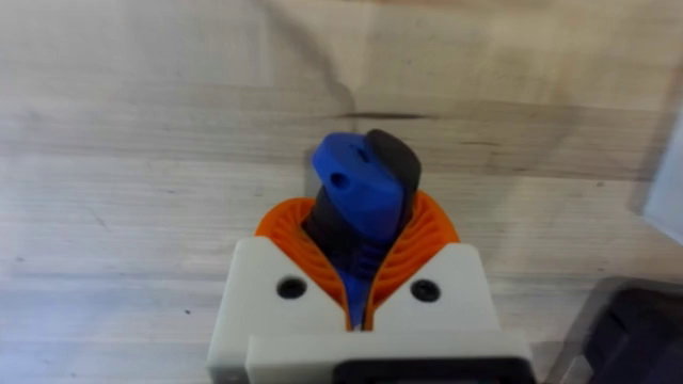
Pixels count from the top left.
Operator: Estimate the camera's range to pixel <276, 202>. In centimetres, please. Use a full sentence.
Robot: The camera sees pixel <276, 202> at a depth of 25.3 cm.
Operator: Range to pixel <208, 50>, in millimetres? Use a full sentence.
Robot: In camera coordinates, pixel <208, 50> has a depth of 215 mm.
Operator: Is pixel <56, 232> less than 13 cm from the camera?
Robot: no
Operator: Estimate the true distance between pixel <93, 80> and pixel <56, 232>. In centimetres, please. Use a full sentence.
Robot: Measured point to point, pixel <93, 80> and pixel <56, 232> are 10.6 cm apart.
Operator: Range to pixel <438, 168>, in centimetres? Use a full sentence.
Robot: In this image, the depth of pixel <438, 168> is roughly 25.1 cm.
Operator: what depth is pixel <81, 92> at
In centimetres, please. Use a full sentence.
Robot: From the lens, pixel <81, 92> is about 22.0 cm away.
